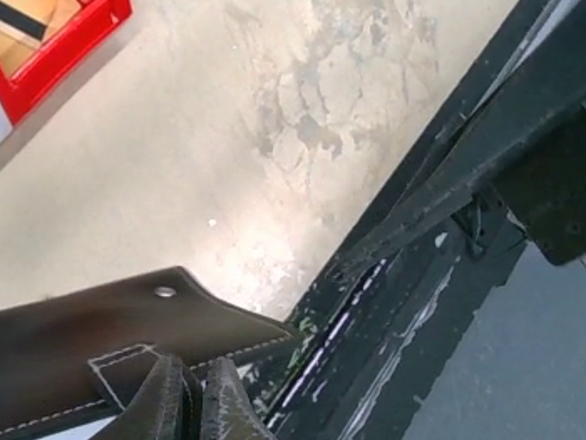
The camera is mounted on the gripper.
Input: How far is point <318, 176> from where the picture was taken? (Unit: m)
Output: 0.559 m
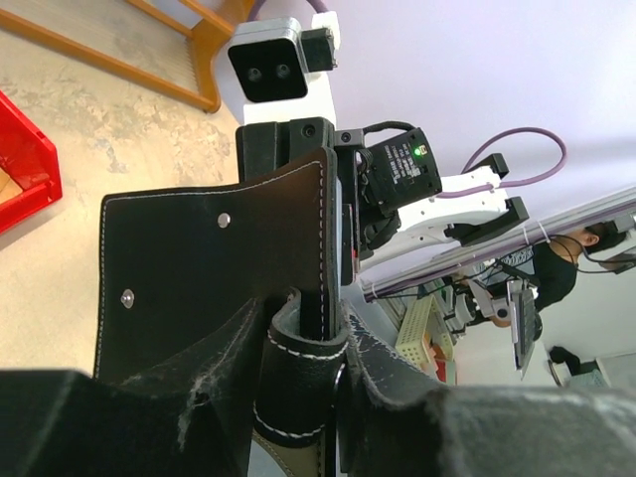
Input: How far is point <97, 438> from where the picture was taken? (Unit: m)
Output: 0.038 m
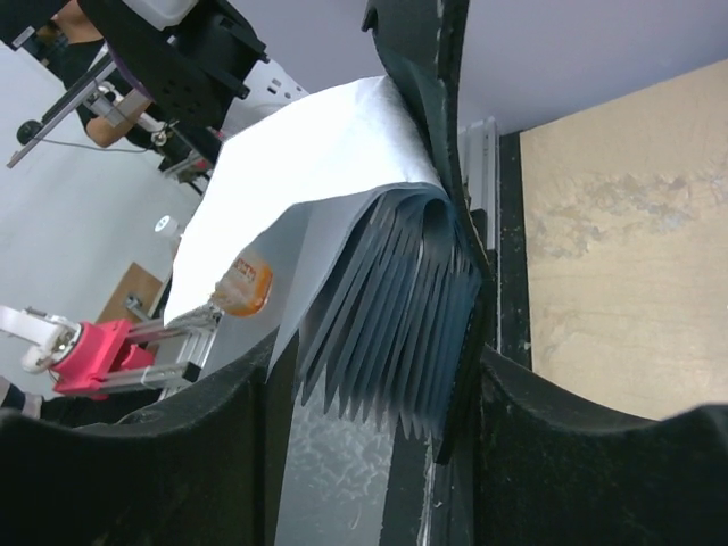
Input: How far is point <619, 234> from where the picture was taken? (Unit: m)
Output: 0.485 m
